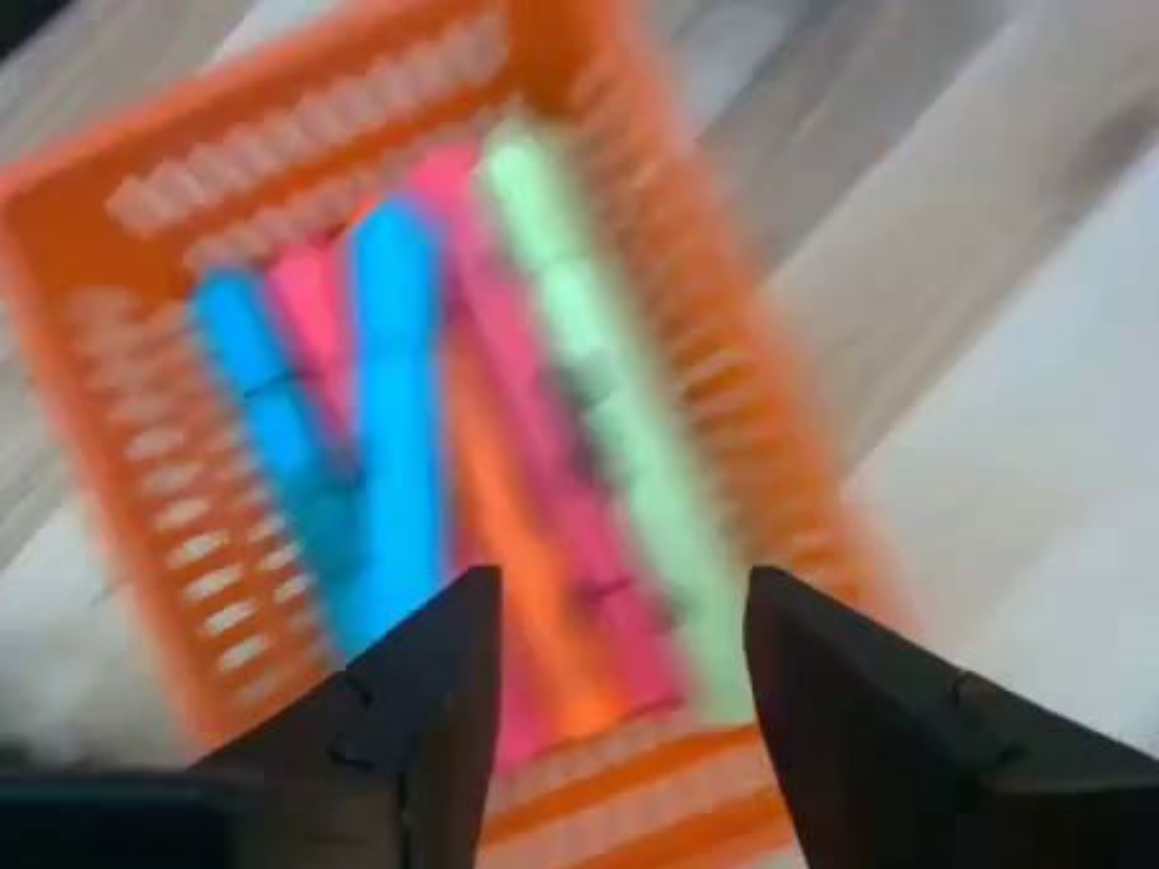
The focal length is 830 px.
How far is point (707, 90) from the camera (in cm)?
18.3
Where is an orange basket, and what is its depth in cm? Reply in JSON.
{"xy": [240, 166], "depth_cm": 15.7}
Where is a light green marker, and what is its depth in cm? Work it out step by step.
Pixel: (529, 186)
Edges: (590, 438), (672, 404)
Span in pixels = √((672 - 590)² + (438 - 404)²) = 89 px
Real span ≈ 1.6 cm
Depth = focal length · real span / span in pixels = 830 · 1.6 / 89 = 14.9 cm
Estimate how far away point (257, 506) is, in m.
0.166
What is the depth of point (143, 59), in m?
0.190
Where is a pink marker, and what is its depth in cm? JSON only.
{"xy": [618, 598], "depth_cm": 15.8}
